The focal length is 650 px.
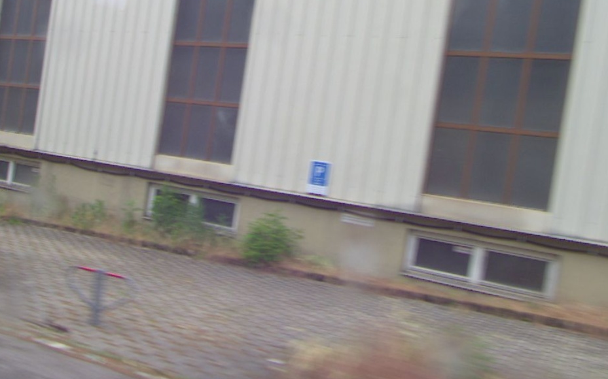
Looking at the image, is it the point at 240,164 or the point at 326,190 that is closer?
the point at 326,190

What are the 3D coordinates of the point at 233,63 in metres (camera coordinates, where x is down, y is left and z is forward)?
(-2.46, 1.46, 13.10)

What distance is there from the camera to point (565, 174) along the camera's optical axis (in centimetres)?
1033

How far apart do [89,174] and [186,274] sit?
6039 mm

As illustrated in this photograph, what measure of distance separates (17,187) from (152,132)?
15.3ft

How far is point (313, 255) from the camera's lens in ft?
39.6

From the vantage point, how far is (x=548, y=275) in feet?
34.7

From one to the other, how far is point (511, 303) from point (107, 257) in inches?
256

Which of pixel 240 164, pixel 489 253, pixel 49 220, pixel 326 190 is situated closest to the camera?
pixel 489 253

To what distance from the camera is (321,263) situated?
1141cm

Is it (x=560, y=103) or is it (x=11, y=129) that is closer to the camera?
(x=560, y=103)

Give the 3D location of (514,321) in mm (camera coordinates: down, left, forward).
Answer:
(1823, -2980, 9569)

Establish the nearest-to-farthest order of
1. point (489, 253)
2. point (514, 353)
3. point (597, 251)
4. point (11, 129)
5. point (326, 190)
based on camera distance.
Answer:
1. point (514, 353)
2. point (597, 251)
3. point (489, 253)
4. point (326, 190)
5. point (11, 129)

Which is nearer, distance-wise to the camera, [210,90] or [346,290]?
[346,290]

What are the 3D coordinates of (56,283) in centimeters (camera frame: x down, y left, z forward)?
(111, 301, 760)

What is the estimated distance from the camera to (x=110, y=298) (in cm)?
725

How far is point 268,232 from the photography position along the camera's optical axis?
11.6m

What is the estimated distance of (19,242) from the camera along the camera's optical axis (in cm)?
1092

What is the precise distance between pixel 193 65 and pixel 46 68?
4340 mm

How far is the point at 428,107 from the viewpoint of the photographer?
11.2 m

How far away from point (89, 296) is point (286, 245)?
16.7ft

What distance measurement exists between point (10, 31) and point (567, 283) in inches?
558

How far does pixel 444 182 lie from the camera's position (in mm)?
11157
